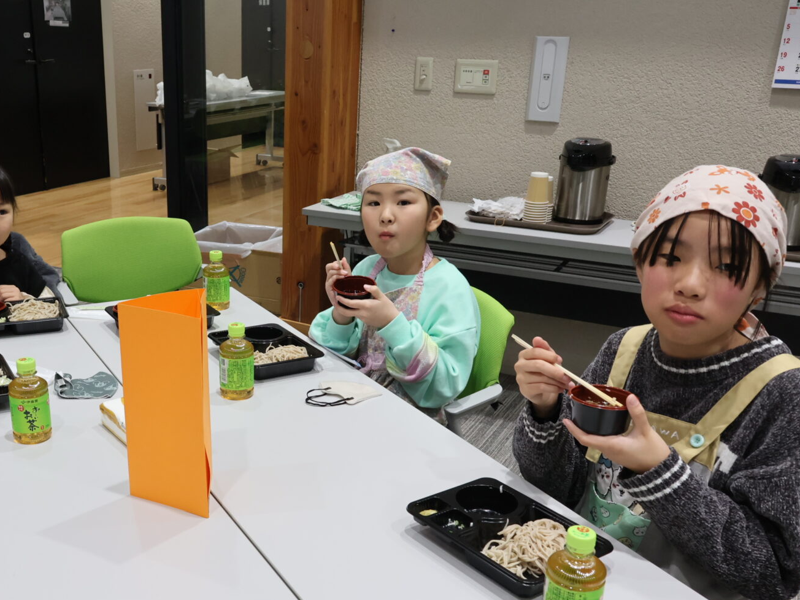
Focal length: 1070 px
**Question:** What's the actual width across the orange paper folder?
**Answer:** 0.1 m

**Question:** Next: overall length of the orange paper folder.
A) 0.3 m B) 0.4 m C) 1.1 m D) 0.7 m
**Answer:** A)

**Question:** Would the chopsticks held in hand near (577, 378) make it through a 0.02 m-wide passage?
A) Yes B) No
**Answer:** A)

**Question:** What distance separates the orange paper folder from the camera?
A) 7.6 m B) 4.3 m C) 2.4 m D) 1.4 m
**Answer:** D)

